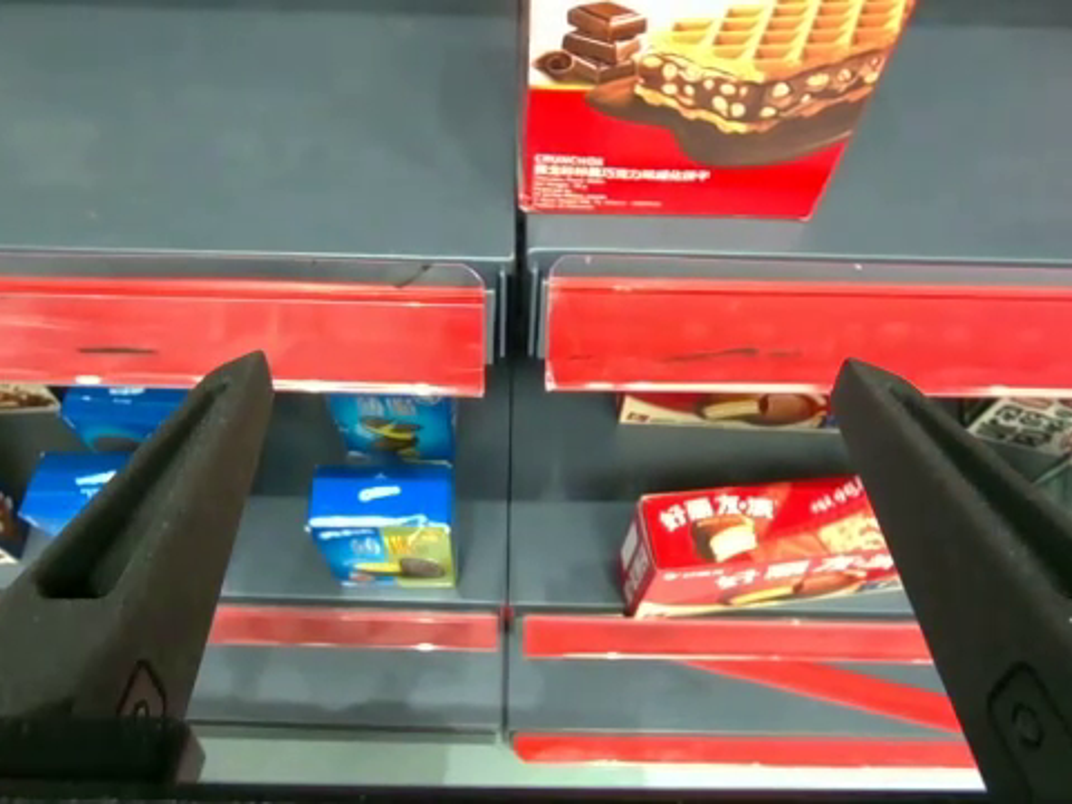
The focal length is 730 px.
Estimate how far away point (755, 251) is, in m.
0.233
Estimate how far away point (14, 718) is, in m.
0.061
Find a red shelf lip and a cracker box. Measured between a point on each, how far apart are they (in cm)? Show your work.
Red shelf lip: at (353, 336), depth ≈ 24.0 cm
Cracker box: at (700, 97), depth ≈ 20.0 cm
Gap in the image plane ≈ 12.1 cm
Depth gap = 24.0 - 20.0 = 4.0 cm
Straight-line distance = √(gap in the image plane² + depth gap²) = √(12.1² + 4.0²) = 12.7 cm
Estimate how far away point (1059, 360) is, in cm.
24.1
